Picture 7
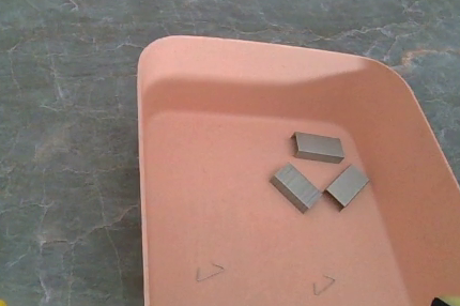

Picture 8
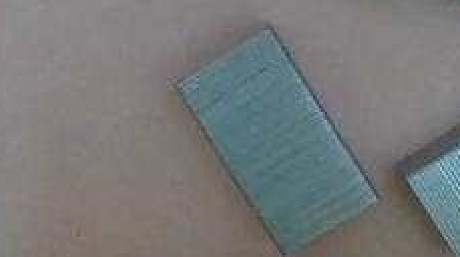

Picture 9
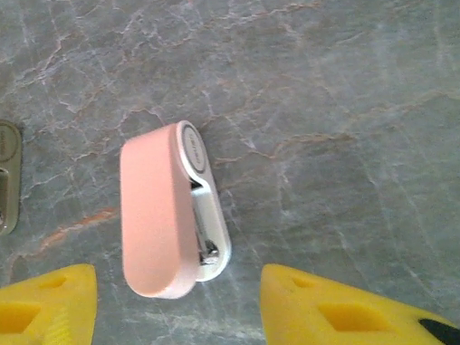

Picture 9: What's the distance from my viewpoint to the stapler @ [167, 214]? 11.8 centimeters from the camera.
